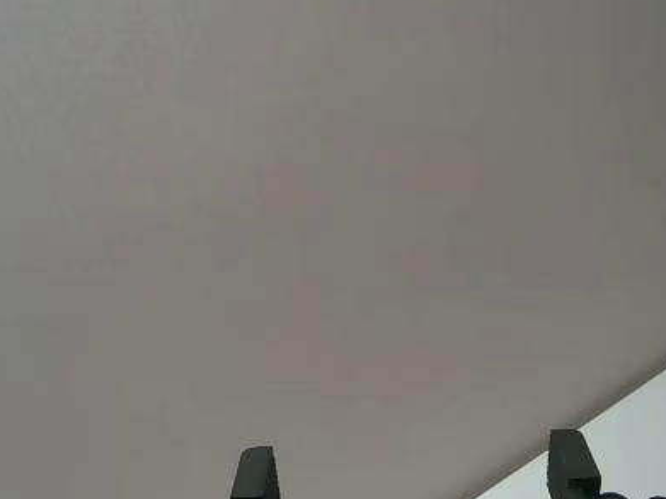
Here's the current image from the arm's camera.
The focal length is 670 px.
**Question:** Need depth of the point at (298, 472) from the camera. I need it in m. Just the number.
**Answer:** 0.364

**Question:** Report the point-to-point distance between the point at (40, 152) and the point at (298, 472). I need it in m. Just the number.
**Answer:** 0.206

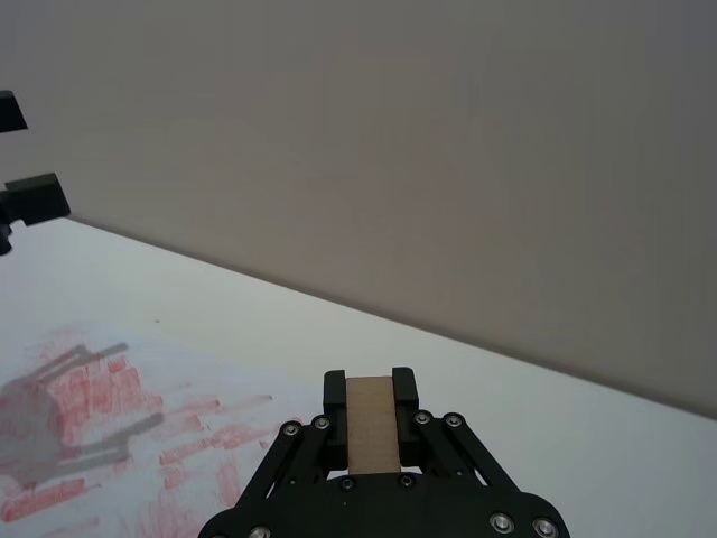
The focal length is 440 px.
**Question:** Need depth of the point at (588, 474) from the camera. I need it in m. Just the number.
**Answer:** 0.296

**Question:** Report the point-to-point distance between the point at (82, 353) and the point at (588, 474). I need it in m. Just the number.
**Answer:** 0.388

